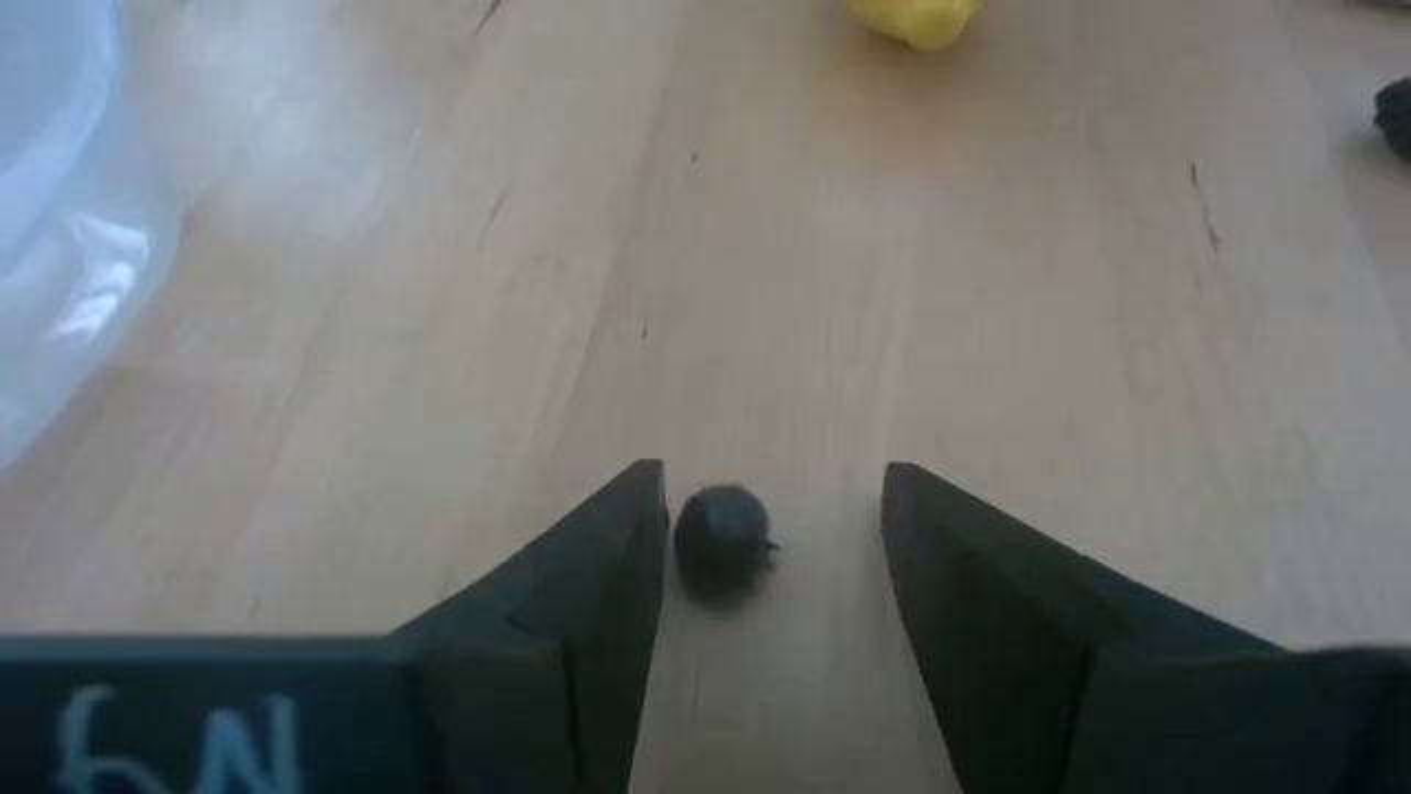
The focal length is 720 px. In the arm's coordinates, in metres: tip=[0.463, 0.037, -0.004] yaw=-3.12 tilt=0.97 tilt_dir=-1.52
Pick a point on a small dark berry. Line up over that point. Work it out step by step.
Small dark berry: pixel (722, 537)
Going straight down, the gripper lands at: (772, 518)
Error right in the image ≈ -0.007 m
Error up in the image ≈ -0.005 m
Image right, in the arm's axes = (cos(yaw), sin(yaw)) = (cos(-3.12), sin(-3.12)) = (-1.000, -0.022)
Image up, in the arm's axes = (-sin(yaw), cos(yaw)) = (0.022, -1.000)
Move = error right · image right + error up · image up = -0.007 · (-1.000, -0.022) + (-0.005) · (0.022, -1.000) = (0.007, 0.005) m
Goal = tip + move = (0.463, 0.037) + (0.007, 0.005) = (0.470, 0.042) m
Distance to move = √(0.007² + 0.005²) = 0.009 m
Lined up to begin with (within 0.02 m)? 0.009 < 0.02, so yes
